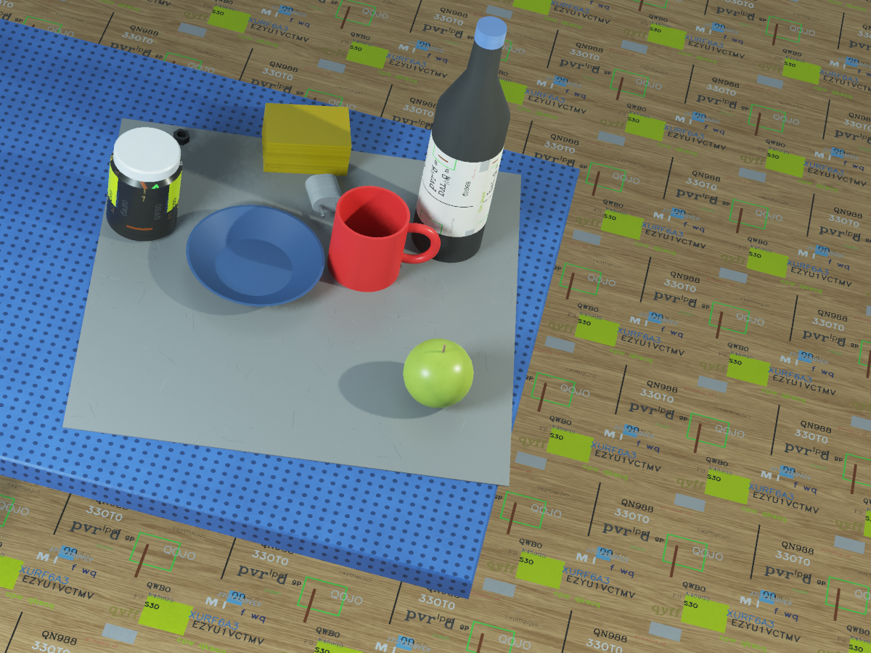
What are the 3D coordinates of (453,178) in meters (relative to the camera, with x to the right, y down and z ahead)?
(0.018, -0.152, 2.630)

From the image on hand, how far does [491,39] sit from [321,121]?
0.316 meters

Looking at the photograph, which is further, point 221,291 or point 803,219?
point 803,219

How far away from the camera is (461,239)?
269.7cm

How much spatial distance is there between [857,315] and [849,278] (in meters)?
0.076

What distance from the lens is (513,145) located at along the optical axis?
3936mm

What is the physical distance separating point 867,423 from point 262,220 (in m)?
1.271

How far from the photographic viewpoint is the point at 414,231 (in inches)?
104.41

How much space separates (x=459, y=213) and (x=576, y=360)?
1.021m

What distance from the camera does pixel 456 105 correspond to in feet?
8.458

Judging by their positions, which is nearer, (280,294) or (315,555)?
(315,555)

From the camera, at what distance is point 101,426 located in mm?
2505

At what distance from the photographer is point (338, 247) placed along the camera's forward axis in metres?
2.649

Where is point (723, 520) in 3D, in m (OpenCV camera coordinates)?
(0.393, 0.265, 3.502)

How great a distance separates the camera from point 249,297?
263.5cm

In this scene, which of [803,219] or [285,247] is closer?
[285,247]

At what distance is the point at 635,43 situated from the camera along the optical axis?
4.137m
